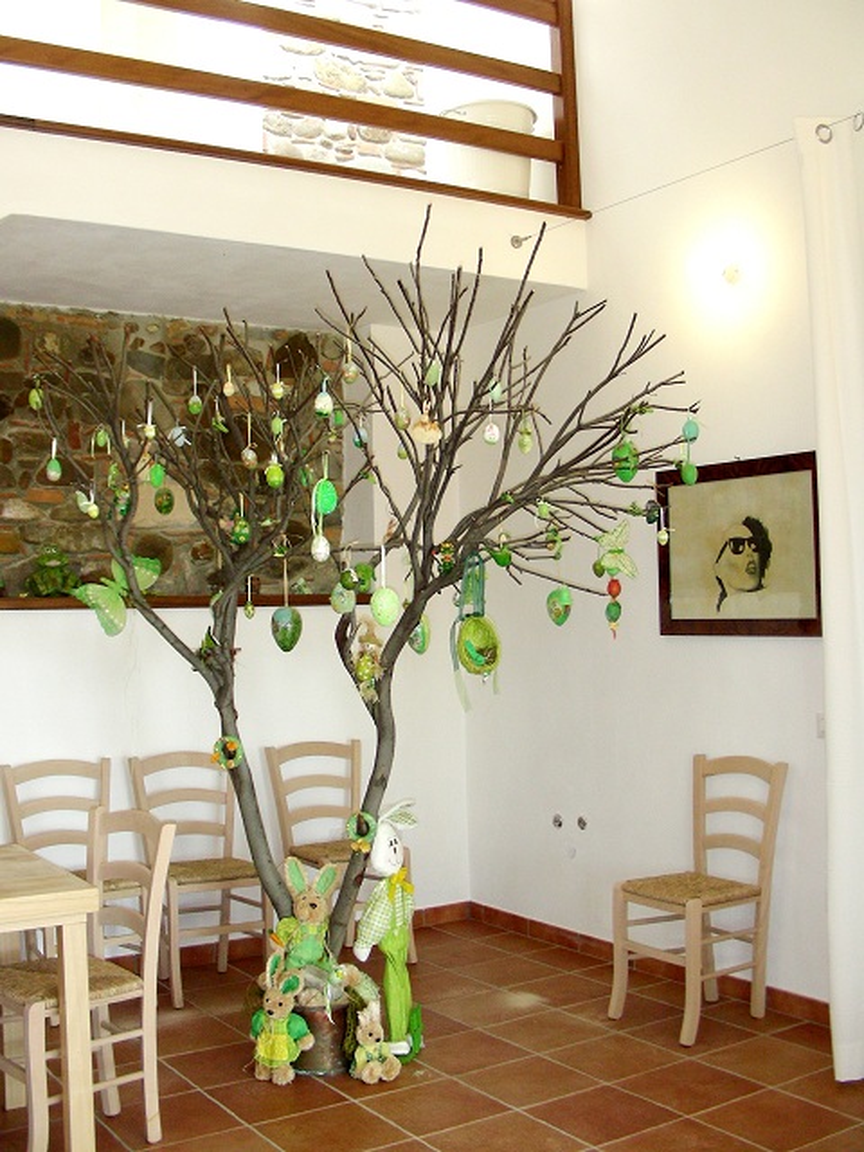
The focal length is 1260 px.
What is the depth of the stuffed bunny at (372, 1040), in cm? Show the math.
Opposite edges: (359, 1010), (386, 1082)
Actual size ≈ 24.0 cm
Apparent size = √((386 − 359)² + (1082 − 1010)²) = 77 px
Depth = focal length × actual size ÷ apparent size = 1260 × 24.0 ÷ 77 = 392.7 cm
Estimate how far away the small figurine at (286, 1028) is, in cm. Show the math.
Opposite edges: (278, 970), (286, 1085)
Actual size ≈ 36.1 cm
Apparent size = √((286 − 278)² + (1085 − 970)²) = 115 px
Depth = focal length × actual size ÷ apparent size = 1260 × 36.1 ÷ 115 = 395.5 cm
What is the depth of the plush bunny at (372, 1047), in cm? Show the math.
Opposite edges: (359, 1010), (386, 1082)
Actual size ≈ 24.0 cm
Apparent size = √((386 − 359)² + (1082 − 1010)²) = 77 px
Depth = focal length × actual size ÷ apparent size = 1260 × 24.0 ÷ 77 = 392.7 cm
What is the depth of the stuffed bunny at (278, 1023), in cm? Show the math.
Opposite edges: (279, 975), (288, 1084)
Actual size ≈ 34.3 cm
Apparent size = √((288 − 279)² + (1084 − 975)²) = 109 px
Depth = focal length × actual size ÷ apparent size = 1260 × 34.3 ÷ 109 = 396.5 cm
